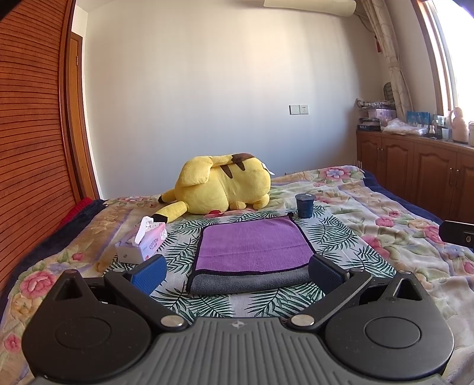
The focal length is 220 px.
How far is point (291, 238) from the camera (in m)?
0.574
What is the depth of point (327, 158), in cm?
190.4
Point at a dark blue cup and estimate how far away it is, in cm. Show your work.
Position in the image: (304, 205)
Opposite edges: (305, 193), (305, 218)
Size in the image = 218 - 193 = 25 px
Real size ≈ 8.2 cm
Depth = focal length * real size / size in the image = 220 * 8.2 / 25 = 72.2 cm
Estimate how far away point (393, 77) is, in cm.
130.1
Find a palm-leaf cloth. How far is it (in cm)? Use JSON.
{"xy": [335, 234], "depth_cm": 57.3}
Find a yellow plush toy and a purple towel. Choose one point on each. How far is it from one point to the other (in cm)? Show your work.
Yellow plush toy: pixel (222, 184), depth ≈ 85.6 cm
Purple towel: pixel (252, 246), depth ≈ 55.8 cm
Offset across the image ≈ 21.2 cm
Depth offset = 85.6 - 55.8 = 29.8 cm
Total distance = sqrt(offset across the image^2 + depth offset^2) = sqrt(21.2^2 + 29.8^2) = 36.6 cm
